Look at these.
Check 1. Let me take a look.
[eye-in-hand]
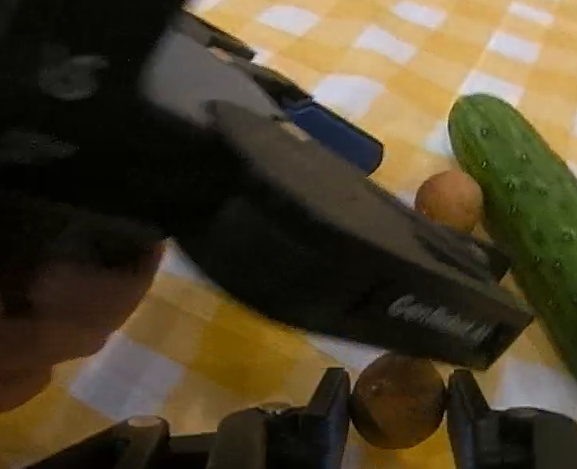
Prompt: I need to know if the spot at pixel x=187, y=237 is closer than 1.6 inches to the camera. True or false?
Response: False.

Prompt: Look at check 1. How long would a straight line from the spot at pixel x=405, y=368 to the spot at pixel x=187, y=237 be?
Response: 2 inches.

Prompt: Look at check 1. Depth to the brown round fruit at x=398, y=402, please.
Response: 5 inches.

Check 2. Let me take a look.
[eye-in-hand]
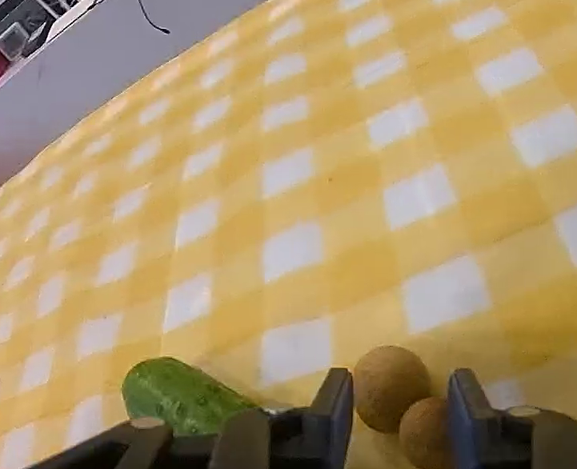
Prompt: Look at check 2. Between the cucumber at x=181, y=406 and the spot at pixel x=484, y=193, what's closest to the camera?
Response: The cucumber at x=181, y=406.

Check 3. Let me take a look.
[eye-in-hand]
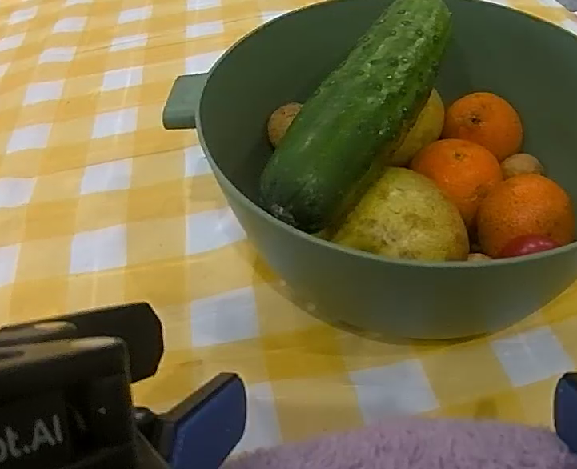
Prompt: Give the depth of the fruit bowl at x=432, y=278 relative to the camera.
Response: 7 inches.

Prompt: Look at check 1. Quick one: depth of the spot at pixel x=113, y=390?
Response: 7 inches.

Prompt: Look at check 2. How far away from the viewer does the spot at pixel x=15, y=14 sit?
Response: 70 inches.

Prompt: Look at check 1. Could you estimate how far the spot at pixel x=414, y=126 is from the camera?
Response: 10 inches.

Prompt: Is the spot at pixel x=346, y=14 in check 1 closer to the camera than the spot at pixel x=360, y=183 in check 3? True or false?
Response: False.

